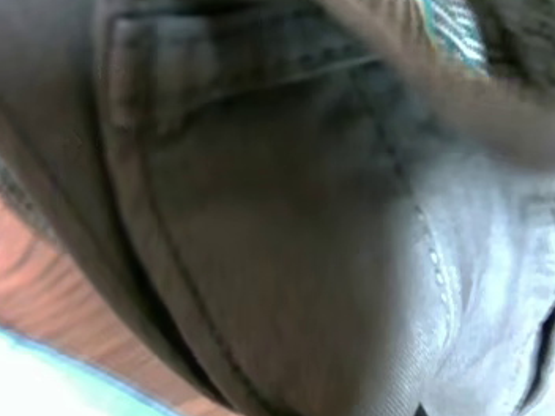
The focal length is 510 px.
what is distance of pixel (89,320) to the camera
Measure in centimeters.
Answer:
Roughly 27.0 cm
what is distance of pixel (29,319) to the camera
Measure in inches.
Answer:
Roughly 10.7 in
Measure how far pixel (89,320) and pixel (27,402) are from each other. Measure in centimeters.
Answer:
Roughly 5.0 cm
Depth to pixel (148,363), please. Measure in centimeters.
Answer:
Roughly 27.4 cm
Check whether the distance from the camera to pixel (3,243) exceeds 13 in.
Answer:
No
